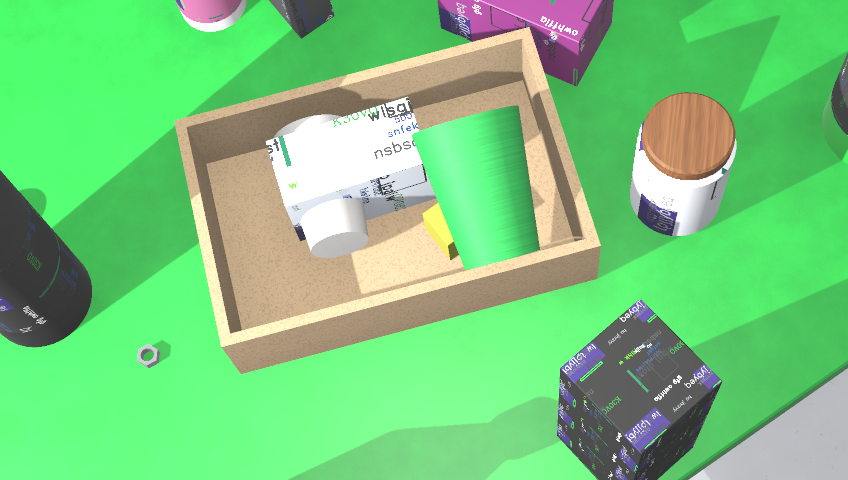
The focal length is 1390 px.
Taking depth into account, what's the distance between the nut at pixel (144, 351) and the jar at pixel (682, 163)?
About 458 millimetres

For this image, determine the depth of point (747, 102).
About 1182 millimetres

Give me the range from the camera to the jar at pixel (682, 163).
About 1032 millimetres

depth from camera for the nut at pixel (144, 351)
About 1138 millimetres

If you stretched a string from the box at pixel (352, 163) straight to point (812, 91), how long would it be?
About 400 millimetres

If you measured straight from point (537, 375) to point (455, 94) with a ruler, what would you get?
About 257 millimetres

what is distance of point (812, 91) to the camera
About 1181 millimetres

